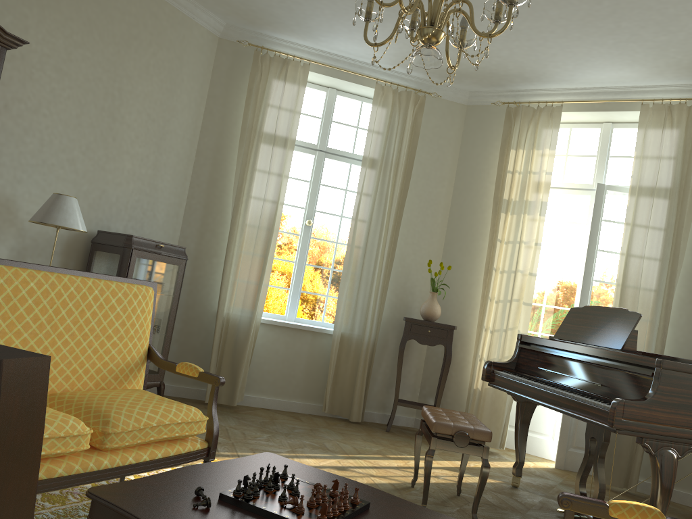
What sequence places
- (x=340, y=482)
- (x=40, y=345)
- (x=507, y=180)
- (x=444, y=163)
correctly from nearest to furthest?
(x=340, y=482), (x=40, y=345), (x=507, y=180), (x=444, y=163)

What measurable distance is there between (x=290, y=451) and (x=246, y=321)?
1.53m

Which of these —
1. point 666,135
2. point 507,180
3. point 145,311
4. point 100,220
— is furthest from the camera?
point 507,180

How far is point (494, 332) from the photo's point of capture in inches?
228

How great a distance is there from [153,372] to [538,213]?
12.6ft

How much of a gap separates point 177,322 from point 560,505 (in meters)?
4.49

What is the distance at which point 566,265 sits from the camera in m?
6.04

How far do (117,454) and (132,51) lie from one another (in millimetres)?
3796

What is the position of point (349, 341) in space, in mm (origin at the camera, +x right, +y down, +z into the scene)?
(30, 820, 5983)

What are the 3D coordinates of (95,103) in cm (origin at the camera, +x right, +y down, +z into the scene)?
(-201, -125, 482)

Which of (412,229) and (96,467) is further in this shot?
(412,229)

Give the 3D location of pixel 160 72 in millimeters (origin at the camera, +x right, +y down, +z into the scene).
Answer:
(-1648, -1660, 5325)

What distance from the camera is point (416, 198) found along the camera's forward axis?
250 inches

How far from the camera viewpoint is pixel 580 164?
20.1 feet

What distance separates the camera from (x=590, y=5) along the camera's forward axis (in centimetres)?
438

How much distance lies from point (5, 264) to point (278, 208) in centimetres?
336

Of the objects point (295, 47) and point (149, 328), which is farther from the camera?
point (295, 47)

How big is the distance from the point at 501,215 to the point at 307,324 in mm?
2268

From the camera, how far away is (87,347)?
9.10ft

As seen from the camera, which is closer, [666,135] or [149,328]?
[149,328]

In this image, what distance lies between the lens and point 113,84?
4.93 m

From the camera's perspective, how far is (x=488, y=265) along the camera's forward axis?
5.95m

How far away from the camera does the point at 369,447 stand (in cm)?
502
